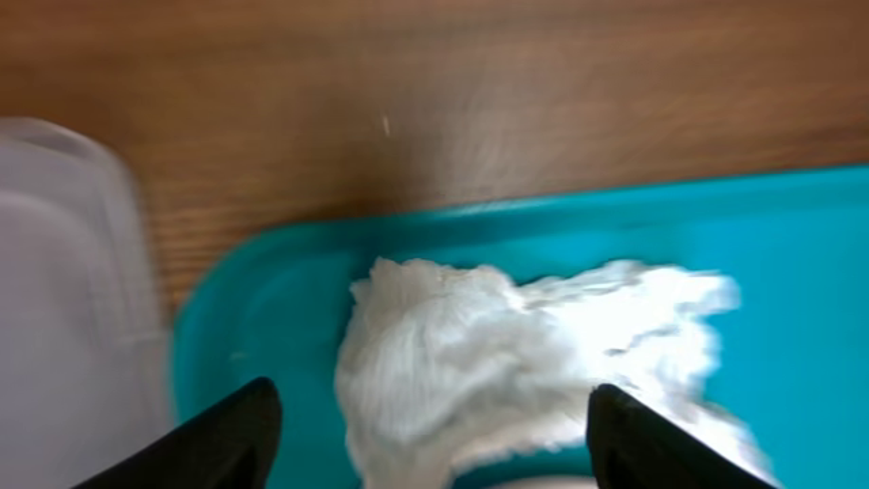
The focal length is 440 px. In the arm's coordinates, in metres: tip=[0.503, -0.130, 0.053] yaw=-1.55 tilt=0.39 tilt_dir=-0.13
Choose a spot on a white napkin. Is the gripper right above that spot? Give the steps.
White napkin: pixel (478, 355)
Spot straight below the gripper: (425, 357)
Error right in the picture ~ 0.015 m
Error up in the picture ~ 0.000 m
Picture right, in the arm's axes = (cos(yaw), sin(yaw)) = (cos(-1.55), sin(-1.55)) = (0.021, -1.000)
Picture up, in the arm's axes = (-sin(yaw), cos(yaw)) = (1.000, 0.021)
Move = error right * picture right + error up * picture up = 0.015 * (0.021, -1.000) + 0.000 * (1.000, 0.021) = (0.000, -0.015) m
Target = tip + move = (0.503, -0.130) + (0.000, -0.015) = (0.503, -0.145) m
Length of the move = sqrt(0.000**2 + (-0.015)**2) = 0.015 m
Lined up (within 0.02 m)? 0.015 < 0.02, so yes
